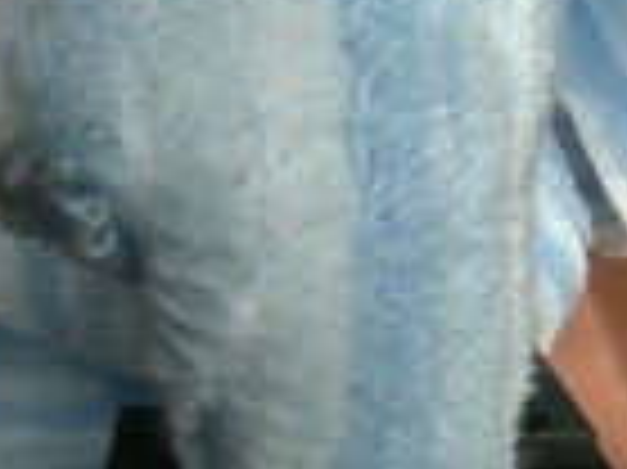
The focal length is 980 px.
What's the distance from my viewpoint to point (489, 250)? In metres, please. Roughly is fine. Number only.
0.07
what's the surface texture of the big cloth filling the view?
It has a fuzzy, looped terry-like pile.
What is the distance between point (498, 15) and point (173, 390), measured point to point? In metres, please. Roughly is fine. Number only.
0.03
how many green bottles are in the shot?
None
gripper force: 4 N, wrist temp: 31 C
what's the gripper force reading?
4 N
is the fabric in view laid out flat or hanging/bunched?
Hanging and bunched, not flat
